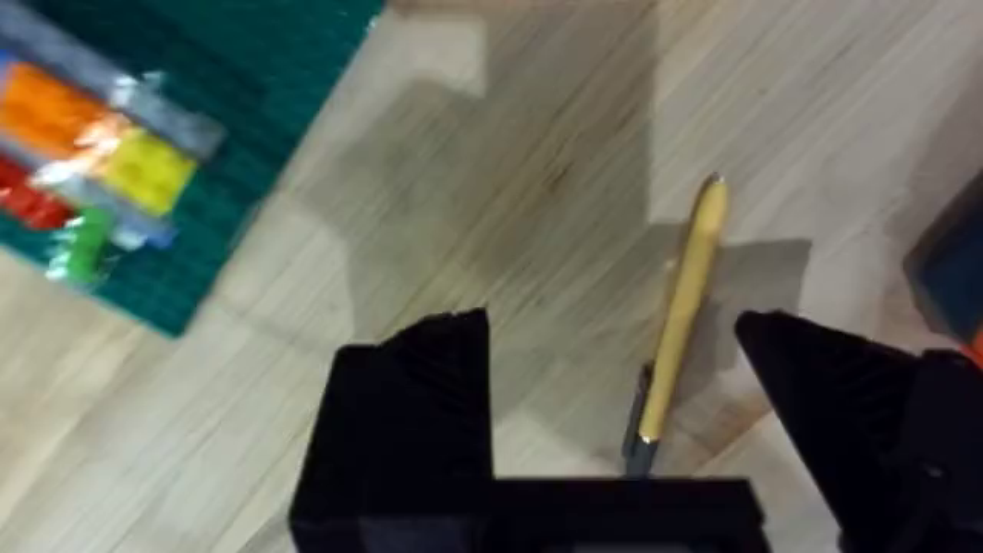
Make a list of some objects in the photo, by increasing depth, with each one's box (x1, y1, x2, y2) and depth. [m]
1. colorful plastic bricks: [0, 61, 109, 158], 0.125 m
2. colorful plastic bricks: [101, 127, 197, 217], 0.133 m
3. colorful plastic bricks: [48, 207, 114, 286], 0.174 m
4. green cutting mat: [0, 0, 382, 335], 0.187 m
5. dark blue object: [905, 175, 983, 347], 0.215 m
6. yellow pen: [624, 174, 728, 478], 0.234 m

